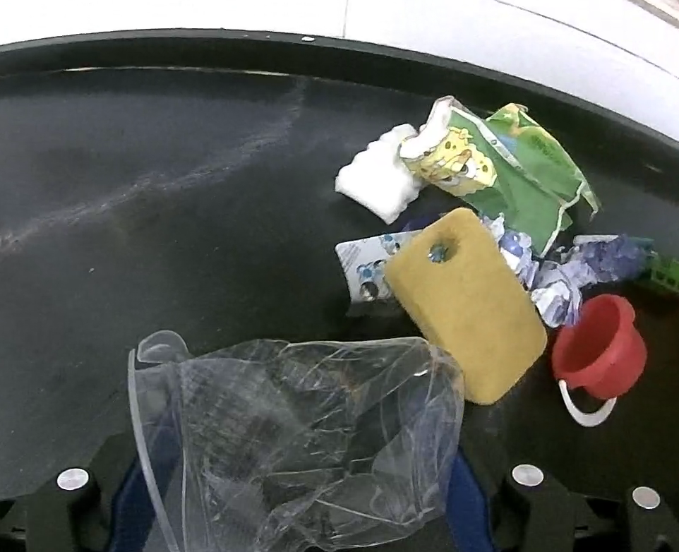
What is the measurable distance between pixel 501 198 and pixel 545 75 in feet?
0.646

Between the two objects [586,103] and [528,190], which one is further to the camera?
[586,103]

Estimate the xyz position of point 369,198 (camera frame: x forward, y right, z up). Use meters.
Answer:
(0.293, 0.021, 0.053)

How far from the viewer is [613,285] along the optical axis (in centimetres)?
31.1

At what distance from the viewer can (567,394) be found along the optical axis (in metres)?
0.238

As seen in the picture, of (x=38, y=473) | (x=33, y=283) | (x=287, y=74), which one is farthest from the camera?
(x=287, y=74)

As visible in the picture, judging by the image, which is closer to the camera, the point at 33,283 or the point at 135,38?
the point at 33,283

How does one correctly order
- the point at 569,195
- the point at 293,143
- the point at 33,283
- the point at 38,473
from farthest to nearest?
the point at 293,143 > the point at 569,195 > the point at 33,283 > the point at 38,473

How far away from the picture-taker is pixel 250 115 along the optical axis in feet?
1.168

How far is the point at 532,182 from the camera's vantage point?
0.282m

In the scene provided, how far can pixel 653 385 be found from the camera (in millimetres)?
270

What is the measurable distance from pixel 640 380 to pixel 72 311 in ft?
1.372

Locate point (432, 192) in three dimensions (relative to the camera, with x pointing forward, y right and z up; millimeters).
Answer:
(331, 73, 65)

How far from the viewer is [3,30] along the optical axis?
33.6 centimetres

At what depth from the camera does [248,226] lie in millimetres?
297

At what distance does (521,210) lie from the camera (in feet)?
0.942

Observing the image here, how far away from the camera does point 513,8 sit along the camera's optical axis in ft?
1.013

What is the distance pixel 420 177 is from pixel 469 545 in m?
0.252

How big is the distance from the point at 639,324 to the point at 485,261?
18.3 centimetres

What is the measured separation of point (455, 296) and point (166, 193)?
22.0 cm

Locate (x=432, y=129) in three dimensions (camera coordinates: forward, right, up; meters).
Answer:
(0.258, 0.060, 0.092)

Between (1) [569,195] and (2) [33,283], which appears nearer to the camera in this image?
(2) [33,283]

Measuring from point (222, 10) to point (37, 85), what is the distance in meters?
0.236
